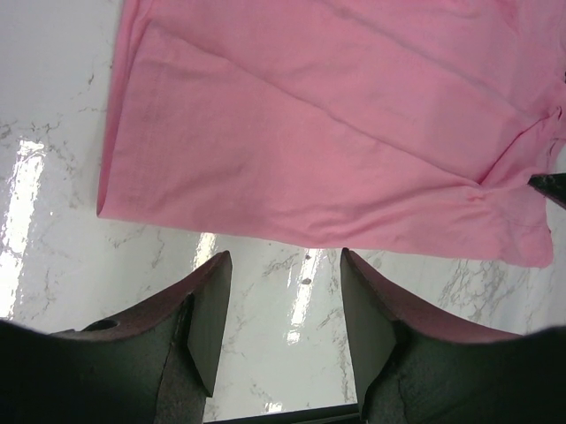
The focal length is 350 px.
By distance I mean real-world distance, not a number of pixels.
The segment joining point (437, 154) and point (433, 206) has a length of 62 millimetres.
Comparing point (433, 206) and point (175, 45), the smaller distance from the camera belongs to point (175, 45).
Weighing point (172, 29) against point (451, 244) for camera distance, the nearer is point (172, 29).
